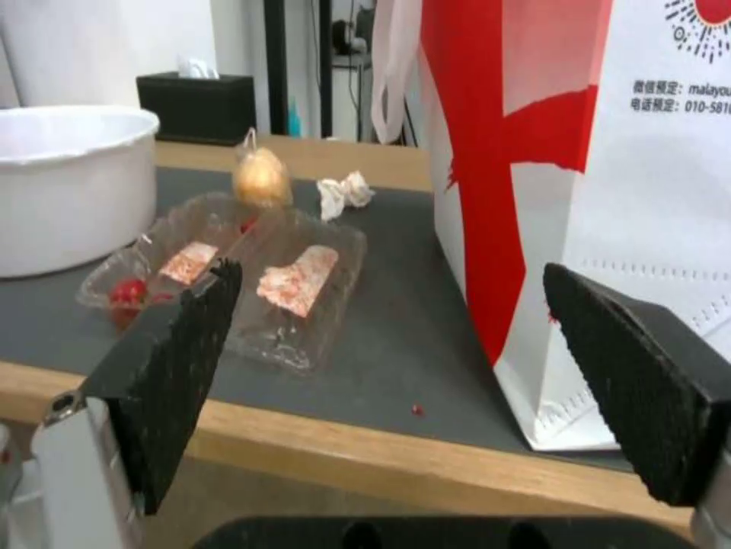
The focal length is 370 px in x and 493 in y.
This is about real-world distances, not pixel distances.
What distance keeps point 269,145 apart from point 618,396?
0.78 m

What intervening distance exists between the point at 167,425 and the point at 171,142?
0.81 metres

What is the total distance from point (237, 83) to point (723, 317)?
0.80 meters

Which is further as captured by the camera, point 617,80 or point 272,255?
point 272,255

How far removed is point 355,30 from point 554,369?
2.24 metres

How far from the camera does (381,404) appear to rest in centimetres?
26.3

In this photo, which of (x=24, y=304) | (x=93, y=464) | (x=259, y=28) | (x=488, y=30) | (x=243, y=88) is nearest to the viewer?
(x=93, y=464)

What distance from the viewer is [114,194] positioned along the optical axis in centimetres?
38.6

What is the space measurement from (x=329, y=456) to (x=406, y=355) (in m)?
0.10

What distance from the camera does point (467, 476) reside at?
0.22m

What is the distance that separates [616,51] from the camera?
0.542ft

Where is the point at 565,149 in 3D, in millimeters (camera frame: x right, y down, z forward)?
(101, -46, 185)

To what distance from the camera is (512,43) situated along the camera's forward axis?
0.20 meters

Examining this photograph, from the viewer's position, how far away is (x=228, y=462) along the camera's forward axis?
252 mm

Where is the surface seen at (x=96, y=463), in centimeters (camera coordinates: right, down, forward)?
(-4.6, 2.4, 6.3)

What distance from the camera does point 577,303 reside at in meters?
0.11

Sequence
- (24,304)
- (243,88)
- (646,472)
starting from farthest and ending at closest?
(243,88)
(24,304)
(646,472)

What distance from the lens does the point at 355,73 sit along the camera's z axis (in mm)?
1868

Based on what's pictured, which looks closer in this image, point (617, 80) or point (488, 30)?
point (617, 80)

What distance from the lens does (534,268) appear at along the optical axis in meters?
0.21

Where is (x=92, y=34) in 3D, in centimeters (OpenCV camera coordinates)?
(-62.4, -41.0, 84.6)

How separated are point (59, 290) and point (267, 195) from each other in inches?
9.28
